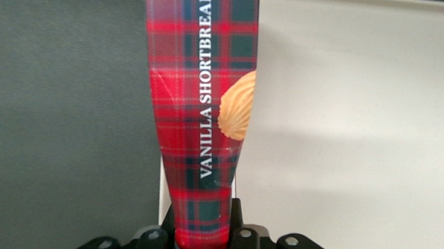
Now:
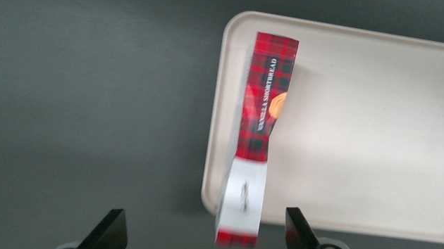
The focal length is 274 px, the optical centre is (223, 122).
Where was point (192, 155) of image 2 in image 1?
[140, 196]
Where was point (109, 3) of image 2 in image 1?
out of view
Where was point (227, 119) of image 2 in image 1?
hidden
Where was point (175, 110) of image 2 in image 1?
[108, 133]
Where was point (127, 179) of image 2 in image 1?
[46, 244]
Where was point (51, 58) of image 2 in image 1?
out of view
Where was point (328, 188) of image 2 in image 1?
[337, 219]
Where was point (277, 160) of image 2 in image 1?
[264, 189]
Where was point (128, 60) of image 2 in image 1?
[24, 65]
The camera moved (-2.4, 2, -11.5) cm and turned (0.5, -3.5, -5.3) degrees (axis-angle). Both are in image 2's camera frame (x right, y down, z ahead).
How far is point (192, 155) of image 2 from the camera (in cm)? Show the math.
Match in image 1: (140, 196)
Lens distortion: small
With the camera's turn undone = (140, 196) rotated by (-0.5, 3.5, 5.3) degrees = (151, 190)
Disparity in x = 151 - 192 = -41 px
Pixels from centre = 151 - 223 = -72 px
Depth = (focal length · move right - pixels from centre · move ahead) / disparity = (274 · (-2.4) - (-72) · (-11.5)) / (-41) = (-657.6 - 828) / (-41) = -1485.6 / (-41) = 36.2 cm
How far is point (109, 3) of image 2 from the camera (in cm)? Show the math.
Match in image 1: out of view, so can't triangulate
Depth by eye ≈ 34.3 cm
